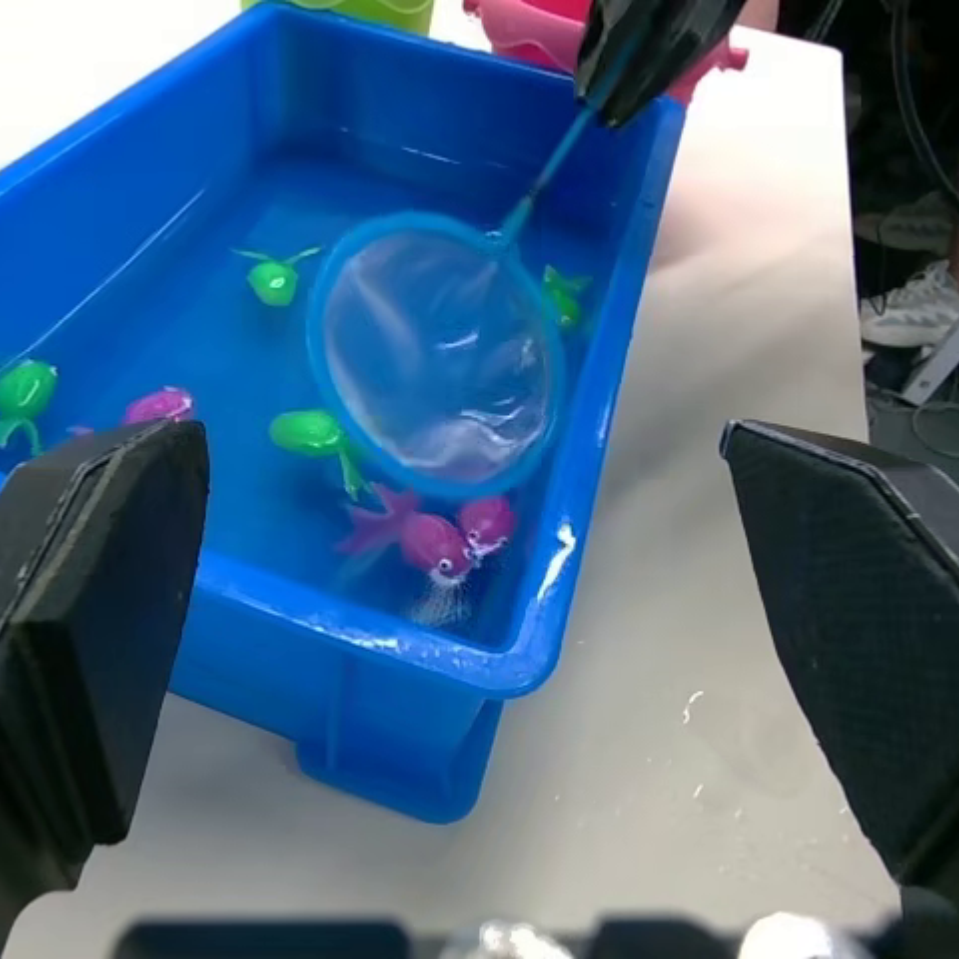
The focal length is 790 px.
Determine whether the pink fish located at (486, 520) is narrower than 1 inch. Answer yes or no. Yes.
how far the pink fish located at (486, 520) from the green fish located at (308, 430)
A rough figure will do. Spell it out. Two inches.
